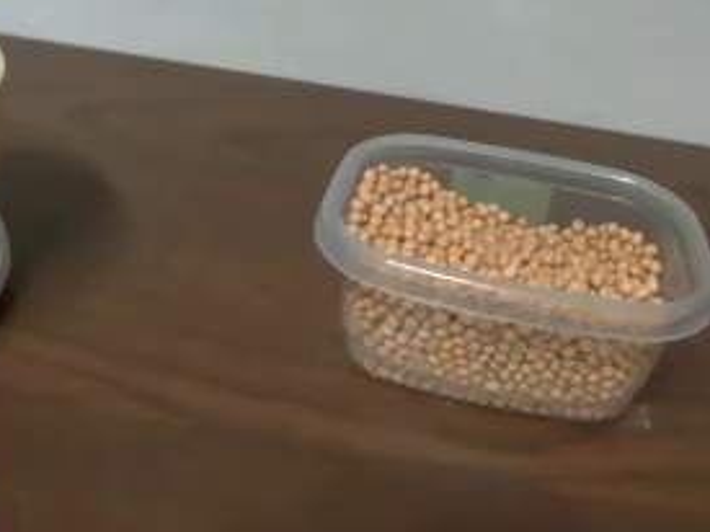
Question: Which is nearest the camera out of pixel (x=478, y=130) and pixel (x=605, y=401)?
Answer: pixel (x=605, y=401)

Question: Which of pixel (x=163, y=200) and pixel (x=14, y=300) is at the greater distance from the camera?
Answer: pixel (x=163, y=200)

